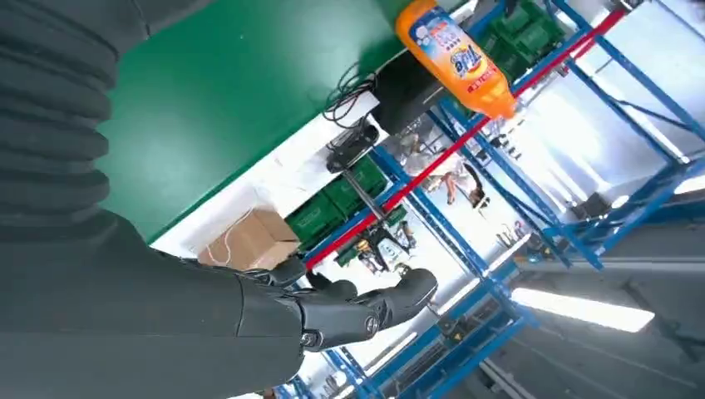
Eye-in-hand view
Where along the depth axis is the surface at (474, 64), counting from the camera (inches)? 23.9 in
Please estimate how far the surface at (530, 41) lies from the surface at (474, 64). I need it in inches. 84.8 in
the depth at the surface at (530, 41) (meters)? 2.344 m
